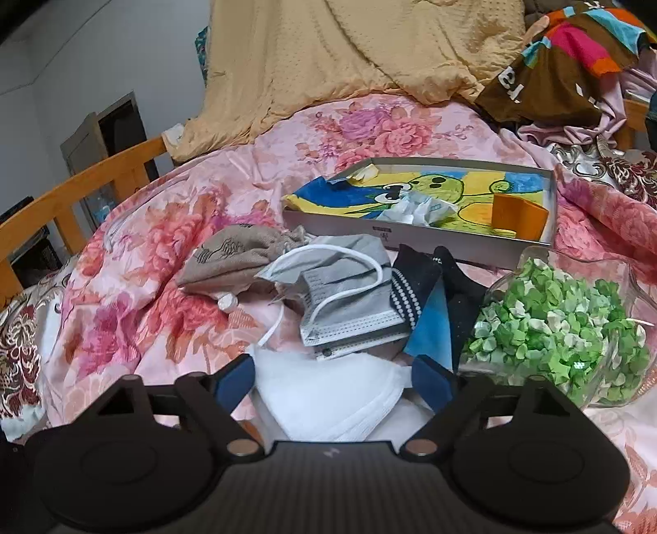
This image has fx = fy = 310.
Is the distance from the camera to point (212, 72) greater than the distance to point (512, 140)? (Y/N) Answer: Y
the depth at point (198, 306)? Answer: 11.3 inches
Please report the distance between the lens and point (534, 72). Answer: 16.8 inches
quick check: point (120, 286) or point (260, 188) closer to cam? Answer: point (120, 286)
